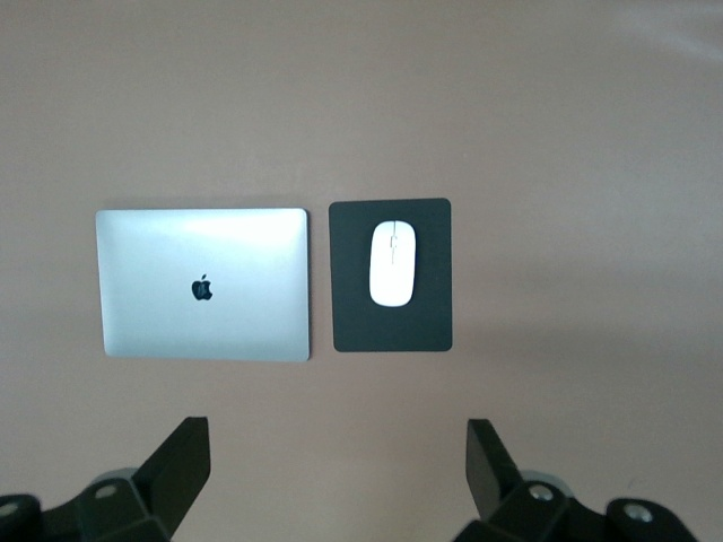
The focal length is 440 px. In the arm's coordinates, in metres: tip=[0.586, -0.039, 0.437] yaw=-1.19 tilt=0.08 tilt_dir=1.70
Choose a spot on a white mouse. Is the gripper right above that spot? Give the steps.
White mouse: pixel (395, 239)
Going straight down, the gripper lands at: (382, 300)
Error right in the image ≈ 0.019 m
Error up in the image ≈ 0.080 m
Image right, in the arm's axes = (cos(yaw), sin(yaw)) = (cos(-1.19), sin(-1.19)) = (0.372, -0.928)
Image up, in the arm's axes = (-sin(yaw), cos(yaw)) = (0.928, 0.372)
Move = error right · image right + error up · image up = 0.019 · (0.372, -0.928) + 0.080 · (0.928, 0.372) = (0.081, 0.012) m
Target = tip + move = (0.586, -0.039) + (0.081, 0.012) = (0.667, -0.027) m
Length of the move = √(0.081² + 0.012²) = 0.082 m
Lined up (within 0.02 m)? 0.082 ≥ 0.02, so no
